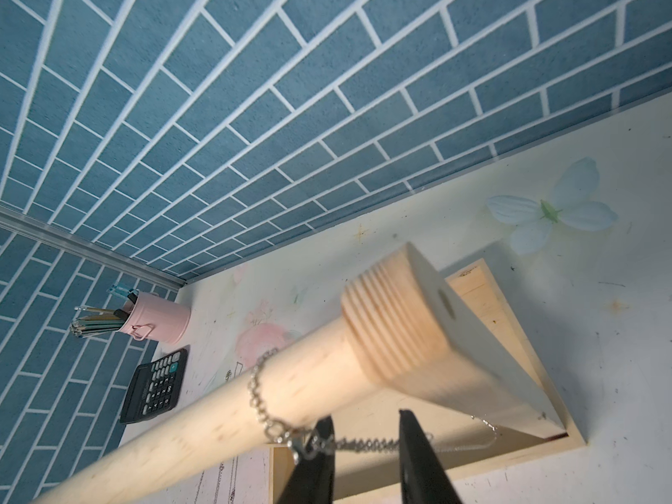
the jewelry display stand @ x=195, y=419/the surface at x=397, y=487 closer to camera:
the jewelry display stand @ x=195, y=419
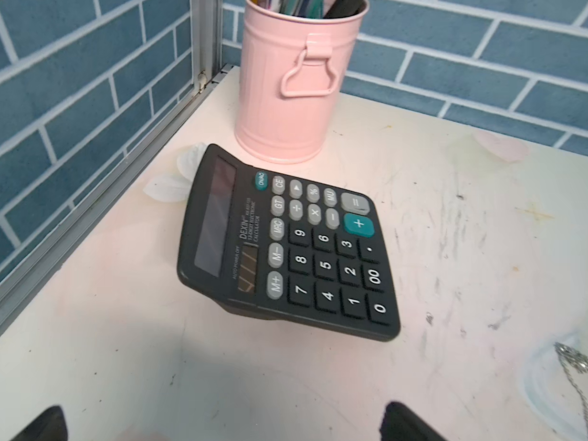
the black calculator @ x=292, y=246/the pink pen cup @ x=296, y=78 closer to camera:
the black calculator
